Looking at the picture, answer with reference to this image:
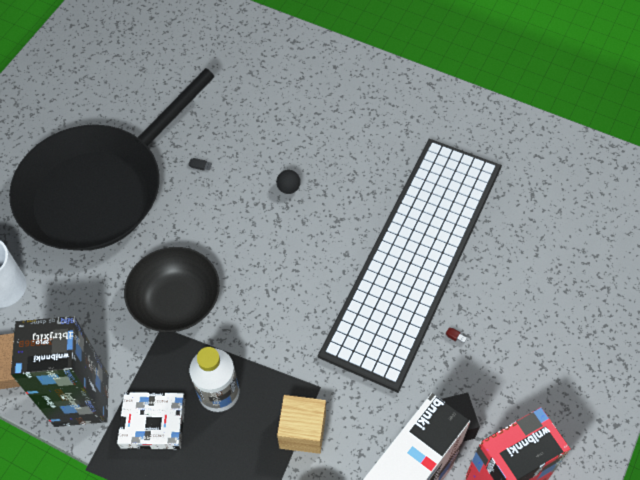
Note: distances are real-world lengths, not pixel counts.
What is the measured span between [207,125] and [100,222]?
0.253 metres

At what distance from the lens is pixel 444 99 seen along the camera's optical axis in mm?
1602

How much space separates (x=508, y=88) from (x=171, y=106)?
119.5 centimetres

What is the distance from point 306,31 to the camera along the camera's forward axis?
66.36 inches

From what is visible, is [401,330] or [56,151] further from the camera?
[56,151]

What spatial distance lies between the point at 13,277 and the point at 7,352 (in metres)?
0.114

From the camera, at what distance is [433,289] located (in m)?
1.400

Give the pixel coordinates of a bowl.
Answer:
[171, 289]

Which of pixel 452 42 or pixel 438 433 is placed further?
pixel 452 42

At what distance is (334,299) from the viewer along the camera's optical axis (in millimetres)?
1413

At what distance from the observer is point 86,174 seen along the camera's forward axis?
1531 mm

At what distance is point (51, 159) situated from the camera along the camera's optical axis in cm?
153.2

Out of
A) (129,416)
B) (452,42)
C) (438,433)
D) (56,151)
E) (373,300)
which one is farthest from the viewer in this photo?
(452,42)

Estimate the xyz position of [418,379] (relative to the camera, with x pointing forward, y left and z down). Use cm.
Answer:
(134.6, -14.4, 20.4)

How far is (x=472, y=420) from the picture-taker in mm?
1260

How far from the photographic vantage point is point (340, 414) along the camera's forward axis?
4.334 feet

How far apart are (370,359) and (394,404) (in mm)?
73

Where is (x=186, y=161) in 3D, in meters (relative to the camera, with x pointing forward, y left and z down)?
(1.545, 0.225, -0.132)

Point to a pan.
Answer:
[92,181]
